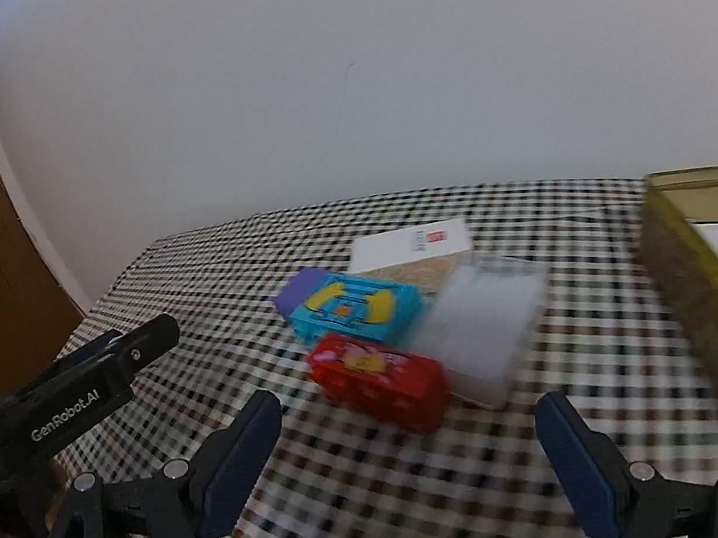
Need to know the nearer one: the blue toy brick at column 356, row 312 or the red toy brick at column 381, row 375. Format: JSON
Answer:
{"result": "red toy brick"}
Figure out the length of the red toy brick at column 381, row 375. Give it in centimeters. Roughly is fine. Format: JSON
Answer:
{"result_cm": 7}
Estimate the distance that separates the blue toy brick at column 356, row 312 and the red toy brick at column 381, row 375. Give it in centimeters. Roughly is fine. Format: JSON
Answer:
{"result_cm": 5}
